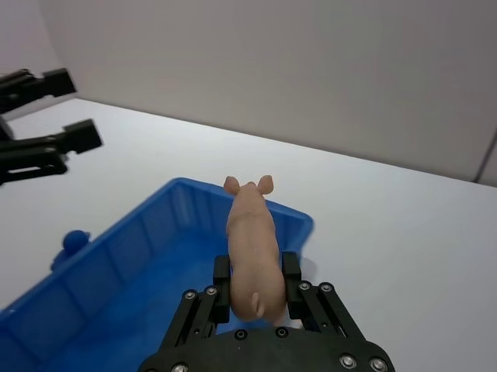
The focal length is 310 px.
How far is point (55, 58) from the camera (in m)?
0.741
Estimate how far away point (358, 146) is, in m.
0.506
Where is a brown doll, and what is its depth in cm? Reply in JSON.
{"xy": [258, 282], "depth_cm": 14.9}
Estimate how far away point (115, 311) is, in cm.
29.9
